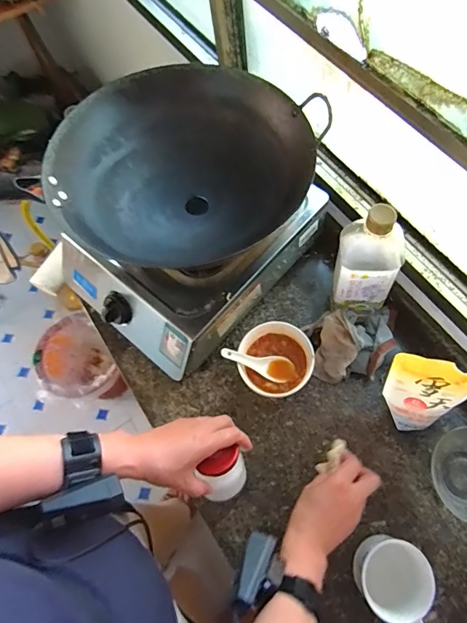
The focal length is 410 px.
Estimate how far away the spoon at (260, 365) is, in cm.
63.2
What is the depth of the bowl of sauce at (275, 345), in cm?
65.1
